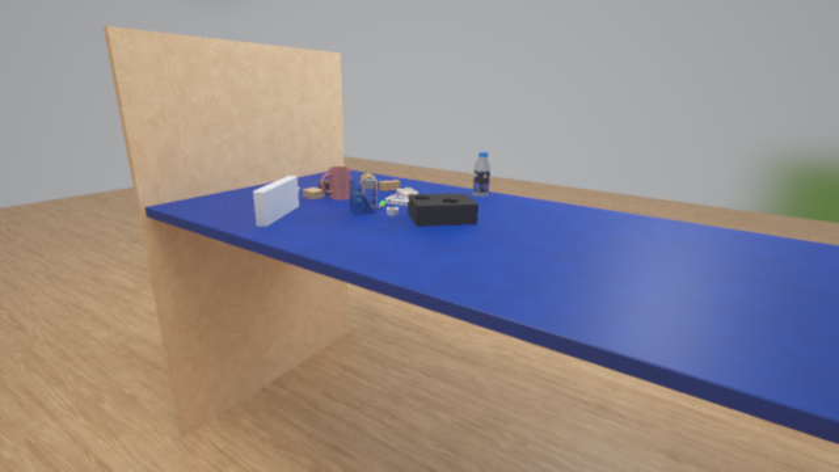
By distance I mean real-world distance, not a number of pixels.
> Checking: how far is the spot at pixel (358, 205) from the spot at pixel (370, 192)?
85 millimetres
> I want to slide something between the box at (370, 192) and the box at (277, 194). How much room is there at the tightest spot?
180 millimetres
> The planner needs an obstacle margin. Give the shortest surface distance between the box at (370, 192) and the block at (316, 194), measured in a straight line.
160 millimetres
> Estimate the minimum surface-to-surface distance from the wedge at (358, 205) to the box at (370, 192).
13 millimetres
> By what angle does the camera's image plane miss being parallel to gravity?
19°
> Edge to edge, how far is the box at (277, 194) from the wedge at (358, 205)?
154 millimetres
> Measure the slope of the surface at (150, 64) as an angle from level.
90°
